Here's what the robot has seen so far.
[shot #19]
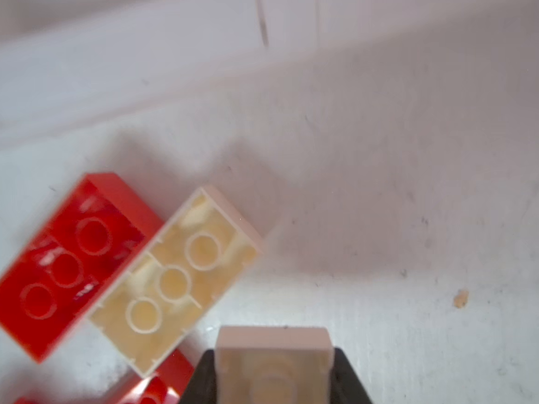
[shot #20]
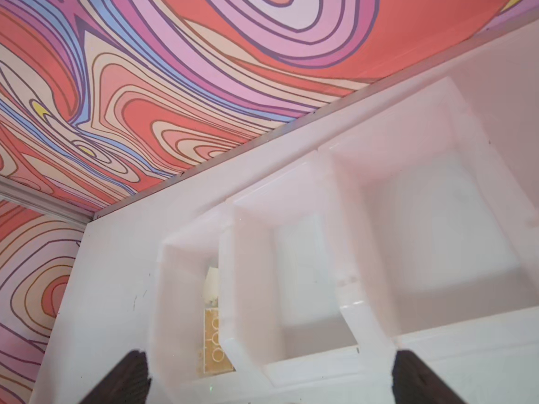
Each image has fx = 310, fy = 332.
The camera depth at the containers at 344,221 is ten inches.
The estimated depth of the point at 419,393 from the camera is three inches.
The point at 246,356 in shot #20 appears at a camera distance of eleven inches.
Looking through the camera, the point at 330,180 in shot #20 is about eleven inches away.
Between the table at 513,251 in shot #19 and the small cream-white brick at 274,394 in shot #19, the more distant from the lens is the table.
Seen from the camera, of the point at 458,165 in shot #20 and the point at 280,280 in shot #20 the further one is the point at 280,280 in shot #20.
